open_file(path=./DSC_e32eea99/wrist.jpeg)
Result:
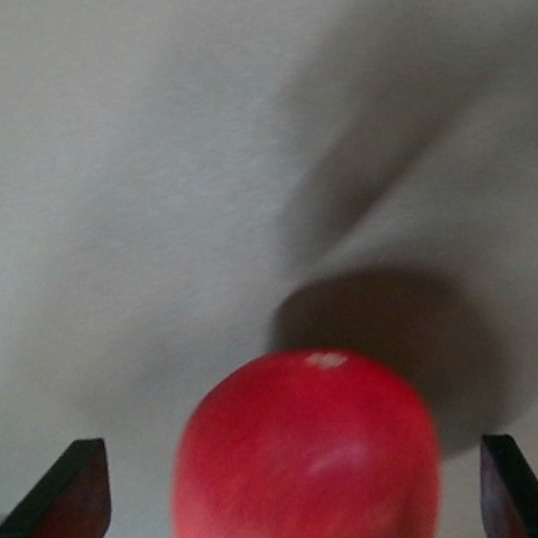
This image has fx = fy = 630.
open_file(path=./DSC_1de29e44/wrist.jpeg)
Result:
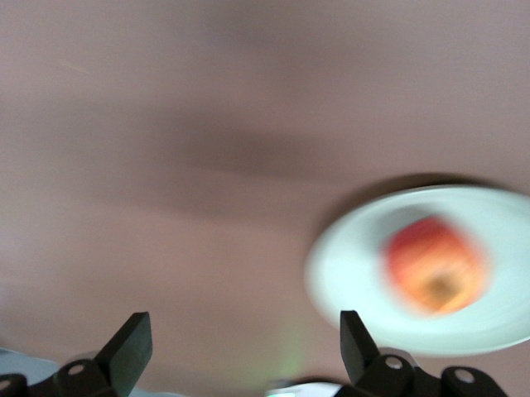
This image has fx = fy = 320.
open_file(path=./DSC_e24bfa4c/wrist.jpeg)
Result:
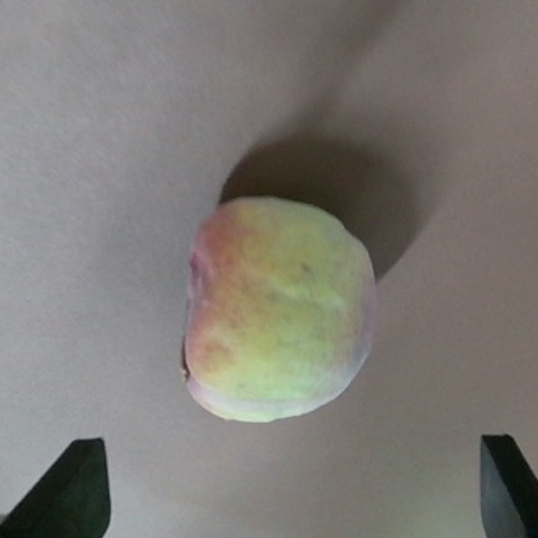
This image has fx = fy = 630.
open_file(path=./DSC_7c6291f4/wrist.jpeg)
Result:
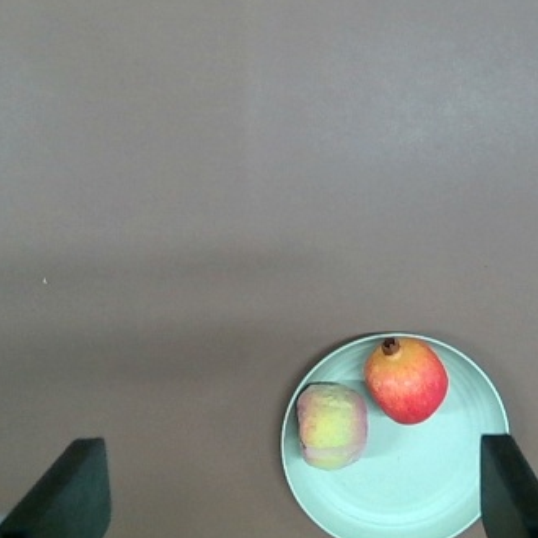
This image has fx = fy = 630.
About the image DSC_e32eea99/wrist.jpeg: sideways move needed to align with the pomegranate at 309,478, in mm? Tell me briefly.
About 5 mm right.

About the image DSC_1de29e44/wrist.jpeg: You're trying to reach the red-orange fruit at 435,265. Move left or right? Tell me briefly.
right

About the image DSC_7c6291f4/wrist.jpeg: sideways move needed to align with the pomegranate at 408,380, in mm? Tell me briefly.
Probably 78 mm right.

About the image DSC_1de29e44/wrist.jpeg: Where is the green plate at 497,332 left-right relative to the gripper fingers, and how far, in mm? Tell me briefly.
My estimate is 249 mm right.

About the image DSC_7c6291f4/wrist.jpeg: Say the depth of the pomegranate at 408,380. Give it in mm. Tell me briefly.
It's 556 mm away.

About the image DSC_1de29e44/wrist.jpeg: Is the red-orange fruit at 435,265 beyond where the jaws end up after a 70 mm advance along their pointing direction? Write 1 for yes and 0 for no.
1

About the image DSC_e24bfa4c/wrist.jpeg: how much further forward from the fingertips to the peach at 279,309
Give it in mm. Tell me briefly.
The peach at 279,309: 33 mm.

